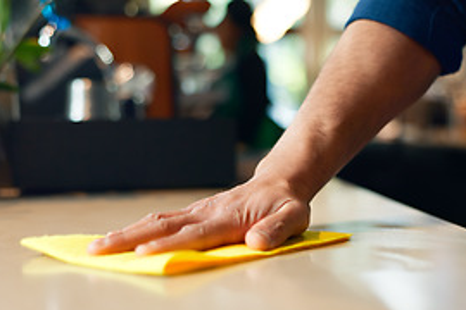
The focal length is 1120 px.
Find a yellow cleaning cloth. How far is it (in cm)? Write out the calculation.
Pixel: (170, 259)
Endpoints: (25, 245), (349, 235)
Apparent span = sqrt((349 - 25)^2 + (245 - 235)^2) = 324 px
Physical span ≈ 27.0 cm
Depth = focal length * physical span / apparent span = 1120 * 27.0 / 324 = 93.3 cm
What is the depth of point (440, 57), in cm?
133.2
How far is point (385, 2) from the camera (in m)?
1.29
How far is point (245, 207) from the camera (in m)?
1.05
